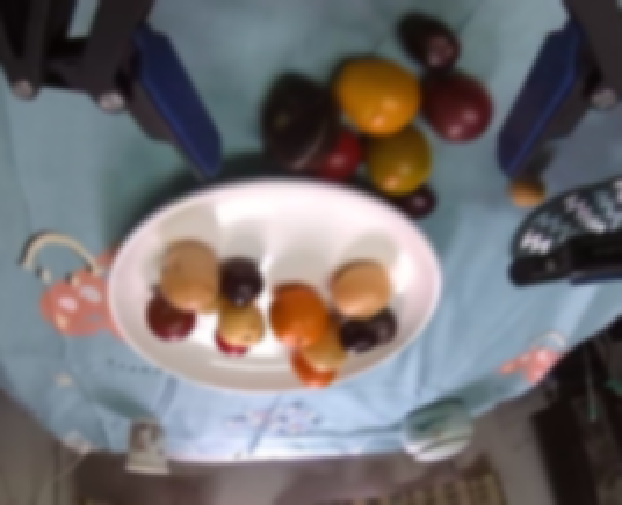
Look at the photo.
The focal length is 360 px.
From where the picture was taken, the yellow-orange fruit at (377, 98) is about 15.3cm away.
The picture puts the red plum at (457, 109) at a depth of 16.1cm.
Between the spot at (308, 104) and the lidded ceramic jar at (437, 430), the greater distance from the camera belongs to the lidded ceramic jar at (437, 430).
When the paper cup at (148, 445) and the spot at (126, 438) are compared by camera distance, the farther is the spot at (126, 438).
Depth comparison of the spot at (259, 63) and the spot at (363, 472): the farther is the spot at (363, 472).
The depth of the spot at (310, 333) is 26.7cm.
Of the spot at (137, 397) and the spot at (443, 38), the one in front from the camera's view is the spot at (443, 38).
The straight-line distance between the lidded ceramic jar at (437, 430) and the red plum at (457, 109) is 54.1cm.
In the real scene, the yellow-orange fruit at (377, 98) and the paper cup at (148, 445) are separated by 54.0cm, point to point.
